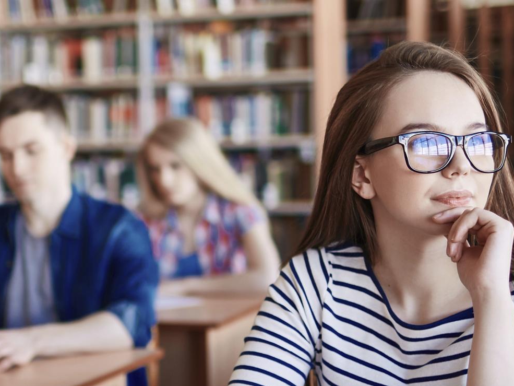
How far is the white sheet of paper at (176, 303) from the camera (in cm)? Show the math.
Opposite edges: (155, 303), (202, 303)
Physical size ~ 14.7 cm
Size in the image = 202 - 155 = 47 px
Focal length ~ 970 px
Depth = focal length * physical size / size in the image = 970 * 14.7 / 47 = 303.4 cm
